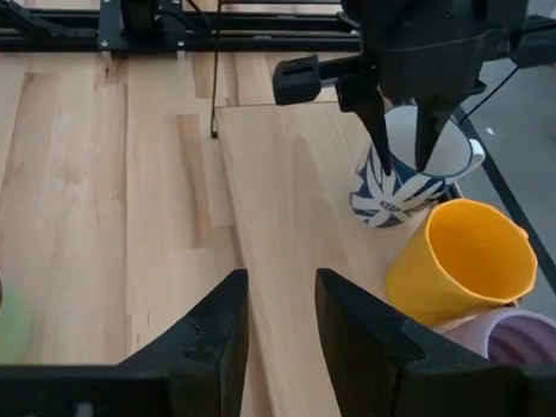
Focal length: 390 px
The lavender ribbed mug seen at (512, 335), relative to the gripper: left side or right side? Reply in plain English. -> The side of the gripper that the lavender ribbed mug seen at (512, 335) is on is the right.
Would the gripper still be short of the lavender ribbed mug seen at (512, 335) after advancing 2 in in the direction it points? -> Yes.
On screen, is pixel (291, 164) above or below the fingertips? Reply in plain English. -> In the image, pixel (291, 164) is above the fingertips.
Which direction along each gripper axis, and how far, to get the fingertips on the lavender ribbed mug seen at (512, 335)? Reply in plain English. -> Measured from the fingertips in the gripper's frame, the lavender ribbed mug seen at (512, 335) lies 7.2 in right, 4.9 in down and 5.5 in forward.
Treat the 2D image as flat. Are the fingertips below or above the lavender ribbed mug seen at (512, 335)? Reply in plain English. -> The fingertips appear above the lavender ribbed mug seen at (512, 335) in the 2D image.
